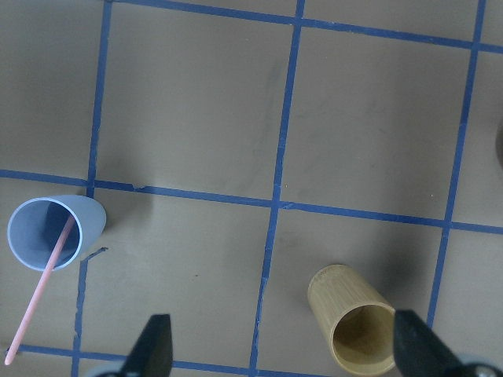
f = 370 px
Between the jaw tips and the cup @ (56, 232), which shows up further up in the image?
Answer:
The cup @ (56, 232).
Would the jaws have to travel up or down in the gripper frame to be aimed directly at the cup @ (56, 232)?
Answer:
Down.
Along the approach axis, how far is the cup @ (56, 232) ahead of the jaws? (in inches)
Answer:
Around 11.5 in.
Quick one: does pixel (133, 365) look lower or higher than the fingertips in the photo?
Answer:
Lower.
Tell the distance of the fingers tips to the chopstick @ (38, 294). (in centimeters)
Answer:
Around 31.4 cm.
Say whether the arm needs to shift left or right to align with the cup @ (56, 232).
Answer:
Left.
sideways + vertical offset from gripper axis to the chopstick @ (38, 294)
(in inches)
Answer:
9.1 in to the left; 2.8 in down.
